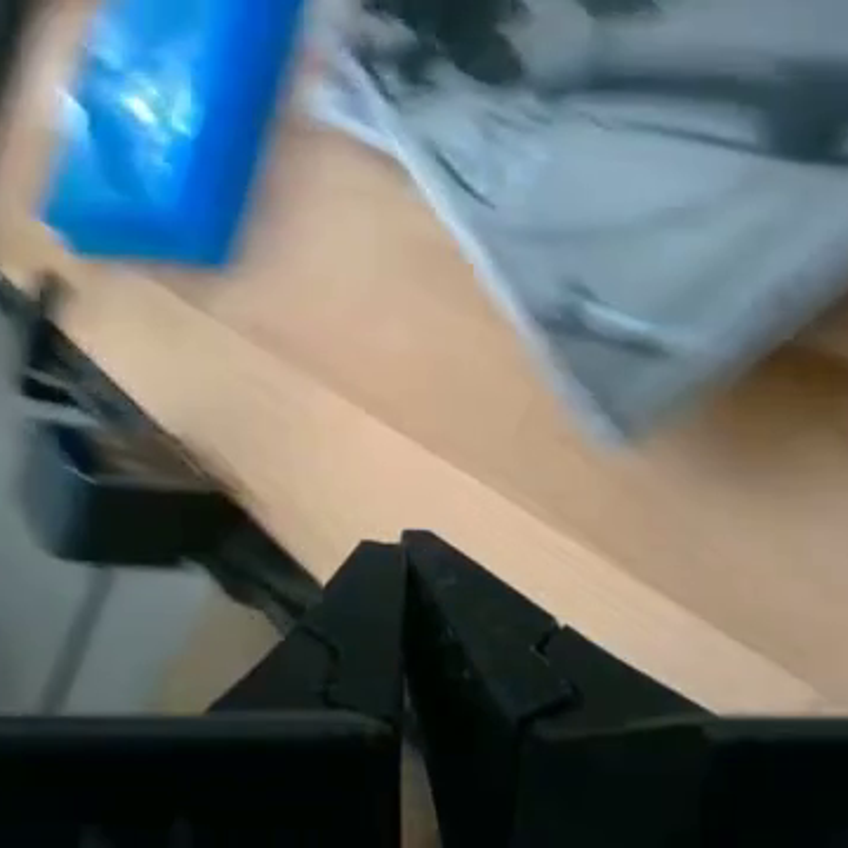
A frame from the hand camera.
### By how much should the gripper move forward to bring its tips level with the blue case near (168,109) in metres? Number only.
0.201

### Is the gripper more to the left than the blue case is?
No

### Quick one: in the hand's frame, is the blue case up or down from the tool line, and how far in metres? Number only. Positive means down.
-0.065

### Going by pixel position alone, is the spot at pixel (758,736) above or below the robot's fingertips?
Below

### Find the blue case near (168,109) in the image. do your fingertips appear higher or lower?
Lower

